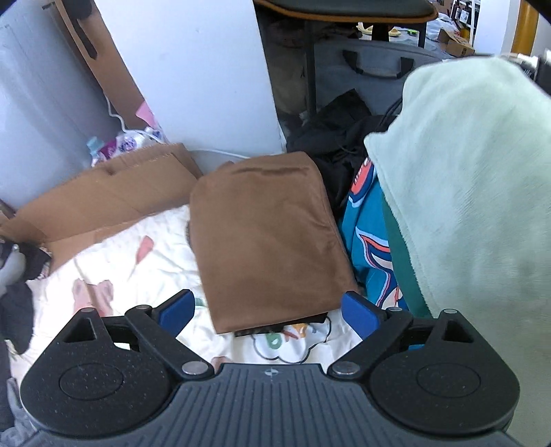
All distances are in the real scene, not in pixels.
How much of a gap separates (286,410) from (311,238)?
0.425 m

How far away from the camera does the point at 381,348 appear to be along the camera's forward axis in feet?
0.211

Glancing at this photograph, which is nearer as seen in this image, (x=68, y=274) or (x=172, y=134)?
(x=172, y=134)

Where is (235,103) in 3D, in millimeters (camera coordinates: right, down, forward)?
(-81, -263, 466)

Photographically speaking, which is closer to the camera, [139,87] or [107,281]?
[139,87]

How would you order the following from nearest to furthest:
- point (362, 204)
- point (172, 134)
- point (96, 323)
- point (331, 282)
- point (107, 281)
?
point (96, 323) < point (362, 204) < point (331, 282) < point (172, 134) < point (107, 281)

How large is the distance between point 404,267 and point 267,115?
426 mm

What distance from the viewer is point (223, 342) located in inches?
18.62

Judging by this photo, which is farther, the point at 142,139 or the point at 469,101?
the point at 142,139

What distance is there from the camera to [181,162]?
0.524 metres

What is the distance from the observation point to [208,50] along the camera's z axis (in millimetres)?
352

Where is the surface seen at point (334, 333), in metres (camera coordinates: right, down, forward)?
(0.117, 0.199, 0.476)

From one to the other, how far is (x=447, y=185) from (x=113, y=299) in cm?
73.8

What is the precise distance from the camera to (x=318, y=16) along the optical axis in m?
0.397

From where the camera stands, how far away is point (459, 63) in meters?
0.153

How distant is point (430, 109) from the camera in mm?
175

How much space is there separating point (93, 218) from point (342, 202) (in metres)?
0.726

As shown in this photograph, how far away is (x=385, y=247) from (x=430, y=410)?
0.280 m

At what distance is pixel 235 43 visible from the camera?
0.354 m

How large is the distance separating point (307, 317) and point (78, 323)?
1.413 ft

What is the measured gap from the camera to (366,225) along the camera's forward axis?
13.54 inches

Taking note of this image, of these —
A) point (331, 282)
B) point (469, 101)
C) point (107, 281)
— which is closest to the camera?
point (469, 101)

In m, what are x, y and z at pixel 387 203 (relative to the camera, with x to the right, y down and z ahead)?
(0.112, -0.031, 0.237)
